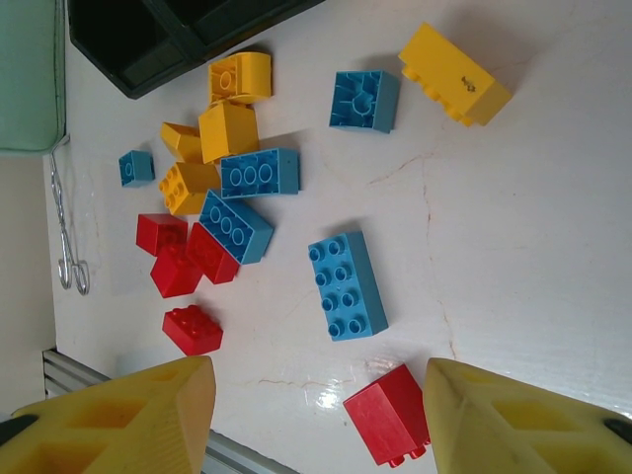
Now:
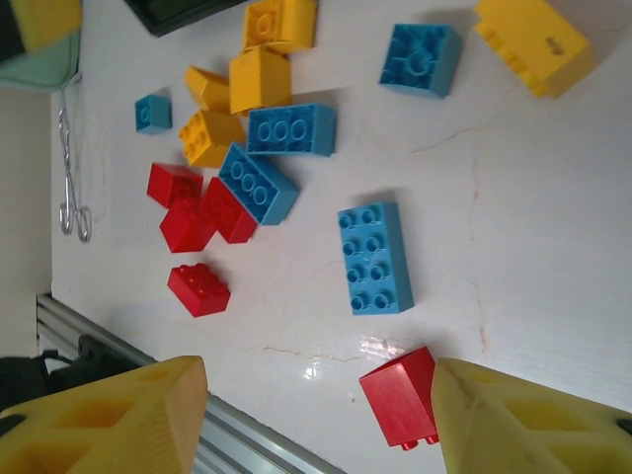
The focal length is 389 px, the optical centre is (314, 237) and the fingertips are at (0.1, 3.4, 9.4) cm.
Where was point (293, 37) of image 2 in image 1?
[253, 89]
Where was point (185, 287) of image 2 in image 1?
[178, 330]
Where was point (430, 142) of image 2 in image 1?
[383, 173]
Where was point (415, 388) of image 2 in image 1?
[393, 406]
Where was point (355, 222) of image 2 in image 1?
[323, 254]
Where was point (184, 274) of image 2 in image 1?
[177, 317]
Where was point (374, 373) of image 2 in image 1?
[356, 396]
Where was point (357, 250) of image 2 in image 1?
[329, 279]
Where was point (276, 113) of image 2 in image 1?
[245, 159]
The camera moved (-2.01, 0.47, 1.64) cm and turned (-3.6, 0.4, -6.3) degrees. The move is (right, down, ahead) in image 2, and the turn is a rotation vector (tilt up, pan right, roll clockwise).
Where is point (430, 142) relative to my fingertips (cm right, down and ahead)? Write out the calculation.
Same point in image 1: (383, 173)
Lens distortion: small
Without the rotation = (383, 173) rotated by (3.6, -0.4, 6.3) degrees = (389, 156)
Disparity in x = 389 - 430 = -41 px
Pixels from centre = 389 - 314 = 75 px
Depth = (focal length * move right - pixels from centre * move ahead) / disparity = (389 * (-2.01) - 75 * 1.64) / (-41) = (-781.89 - 123) / (-41) = -904.89 / (-41) = 22.1 cm
Right of the camera = (x - centre x) * depth / focal length = (430 - 314) * 22.1 / 389 = 6.6 cm
Down from the camera = (y - centre y) * depth / focal length = (142 - 237) * 22.1 / 389 = -5.4 cm
Offset = (right, down, depth) - fingertips = (6.6, -5.4, 22.1) - (0.1, 3.4, 9.4) = (6.5, -8.8, 12.7) cm
Is that point where the fingertips would close? no
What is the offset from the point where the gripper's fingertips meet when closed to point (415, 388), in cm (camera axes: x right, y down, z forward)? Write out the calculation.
Same point in image 1: (393, 406)
Lens distortion: small
Without the rotation = (393, 406) rotated by (3.6, -0.4, 6.3) degrees = (371, 385)
Disparity in x = 371 - 415 = -44 px
Pixels from centre = 371 - 314 = 57 px
Depth = (focal length * move right - pixels from centre * move ahead) / disparity = (389 * (-2.01) - 57 * 1.64) / (-44) = (-781.89 - 93.48) / (-44) = -875.37 / (-44) = 19.9 cm
Right of the camera = (x - centre x) * depth / focal length = (415 - 314) * 19.9 / 389 = 5.2 cm
Down from the camera = (y - centre y) * depth / focal length = (388 - 237) * 19.9 / 389 = 7.7 cm
Offset = (right, down, depth) - fingertips = (5.2, 7.7, 19.9) - (0.1, 3.4, 9.4) = (5.1, 4.3, 10.5) cm
Is that point where the fingertips would close? no
